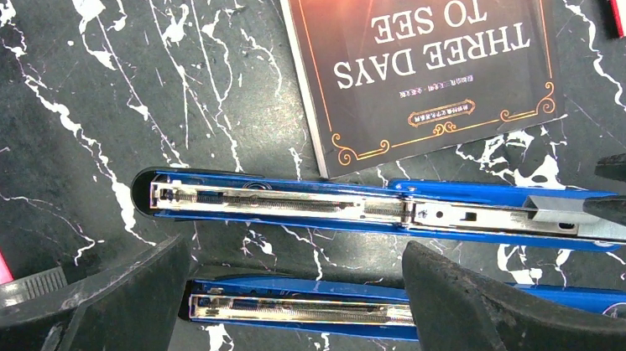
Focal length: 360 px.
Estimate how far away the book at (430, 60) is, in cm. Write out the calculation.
Real span ≈ 14.4 cm
Edge pixels: (301, 89), (555, 33)
Span in the image = √((555 - 301)² + (89 - 33)²) = 260 px
Depth = focal length · real span / span in the image = 360 · 14.4 / 260 = 19.9 cm
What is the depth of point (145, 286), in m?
0.108
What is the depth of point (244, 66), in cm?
20.0
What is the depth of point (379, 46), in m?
0.189
